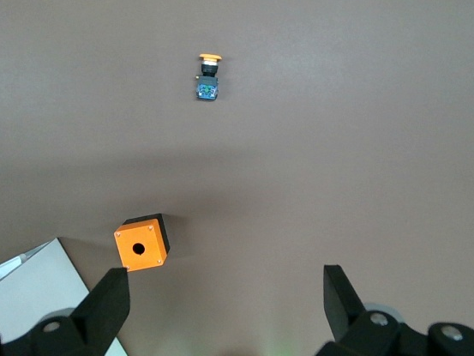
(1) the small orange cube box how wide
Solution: around 8.6 centimeters
